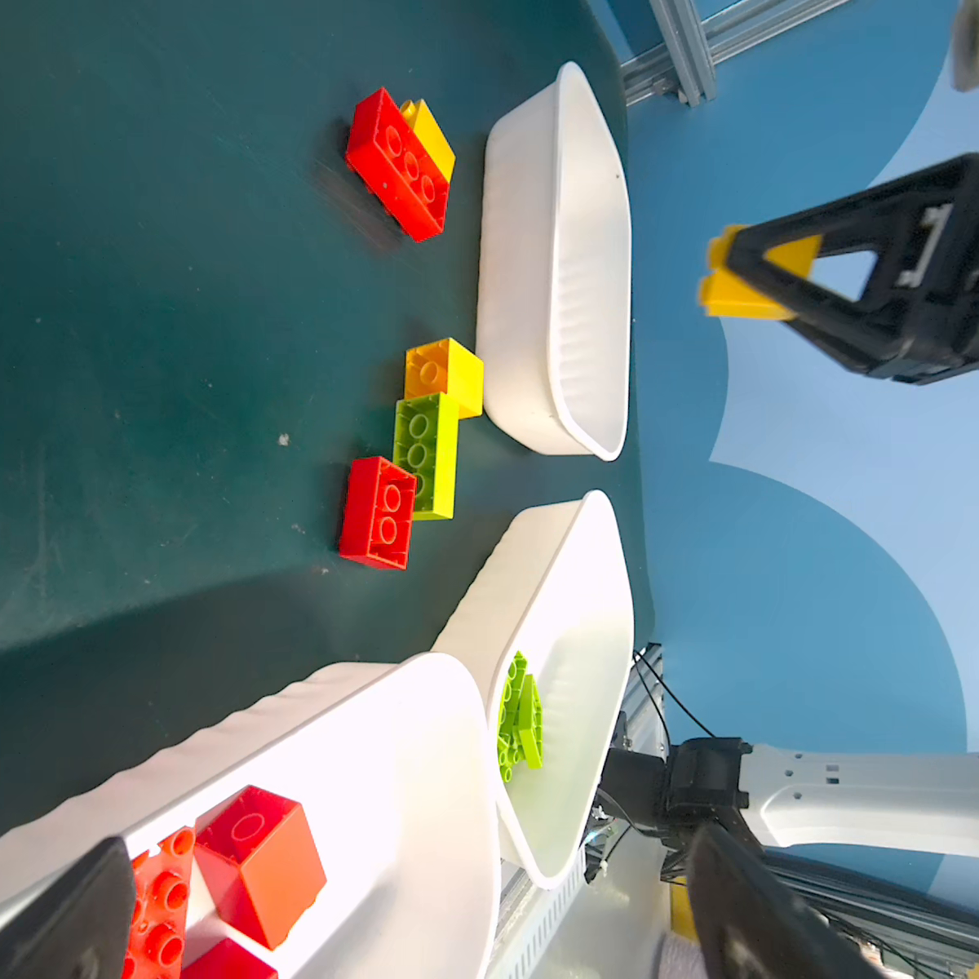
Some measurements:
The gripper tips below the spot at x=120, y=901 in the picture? No.
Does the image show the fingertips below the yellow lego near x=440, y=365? Yes.
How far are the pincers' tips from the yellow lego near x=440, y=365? I estimate 25.7 cm.
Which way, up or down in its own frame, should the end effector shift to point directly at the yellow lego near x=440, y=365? The gripper should go up.
